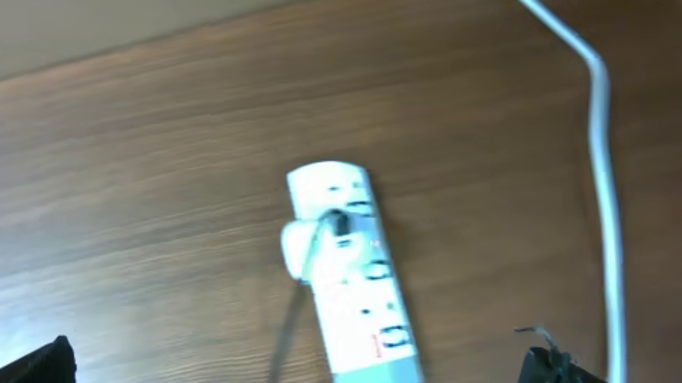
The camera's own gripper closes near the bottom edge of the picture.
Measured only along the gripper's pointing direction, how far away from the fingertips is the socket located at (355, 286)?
23.7 cm along the approach axis.
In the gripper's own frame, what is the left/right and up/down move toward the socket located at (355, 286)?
Go 4.5 cm right and 14.6 cm down.
